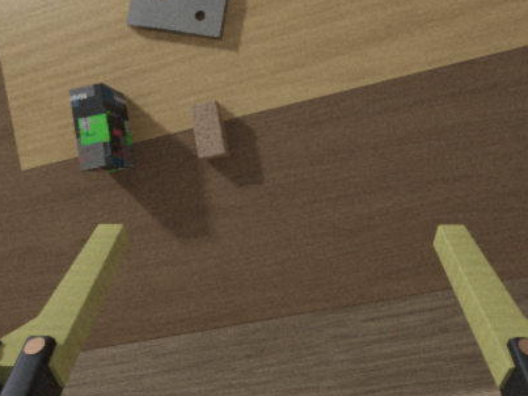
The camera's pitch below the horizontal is 83°.
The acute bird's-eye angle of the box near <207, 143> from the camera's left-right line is 80°.
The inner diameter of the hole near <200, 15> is 0.01 meters.
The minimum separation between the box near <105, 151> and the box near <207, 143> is 0.07 meters.
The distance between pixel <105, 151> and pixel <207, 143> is 0.10 meters.
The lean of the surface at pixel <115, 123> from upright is 0°.
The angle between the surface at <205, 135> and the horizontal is 0°.
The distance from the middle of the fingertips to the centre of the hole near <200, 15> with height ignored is 0.22 meters.
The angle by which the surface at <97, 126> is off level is 0°.
